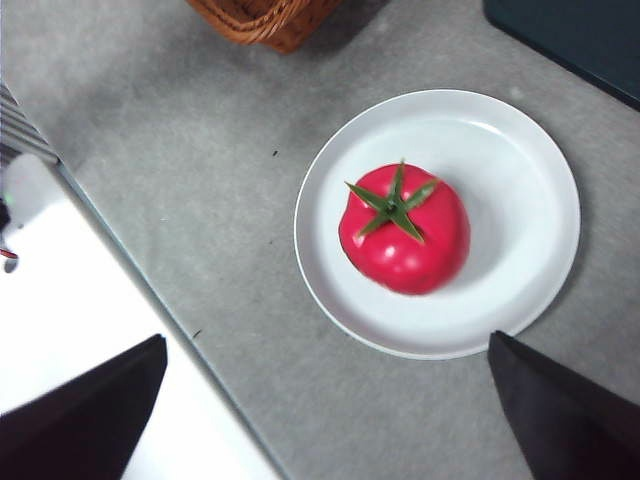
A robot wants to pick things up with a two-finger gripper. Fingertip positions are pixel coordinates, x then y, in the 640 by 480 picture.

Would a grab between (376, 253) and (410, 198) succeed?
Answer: No

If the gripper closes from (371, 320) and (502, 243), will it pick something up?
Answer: No

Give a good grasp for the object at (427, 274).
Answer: [[342, 268], [469, 193]]

